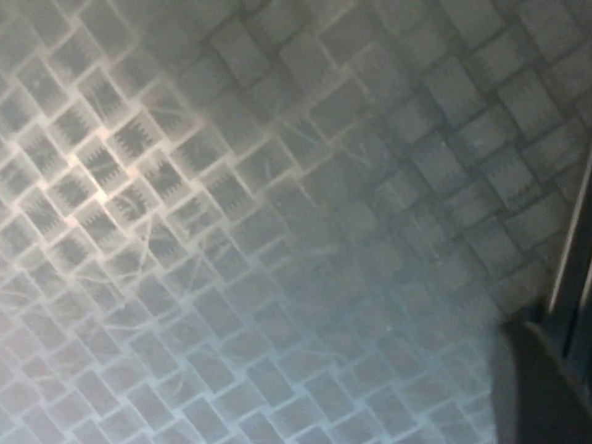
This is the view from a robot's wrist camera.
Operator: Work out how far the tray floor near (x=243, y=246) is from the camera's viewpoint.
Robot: Somewhere near 12.2 centimetres.
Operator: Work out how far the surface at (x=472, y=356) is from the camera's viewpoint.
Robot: Somewhere near 11.8 centimetres.
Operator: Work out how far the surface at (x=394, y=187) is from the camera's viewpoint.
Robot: Somewhere near 11.1 centimetres.
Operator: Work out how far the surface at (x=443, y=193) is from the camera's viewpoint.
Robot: Somewhere near 10.9 centimetres.
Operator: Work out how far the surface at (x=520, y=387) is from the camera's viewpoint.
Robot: Somewhere near 8.5 centimetres.
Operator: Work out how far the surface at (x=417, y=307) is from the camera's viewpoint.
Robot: Somewhere near 11.7 centimetres.
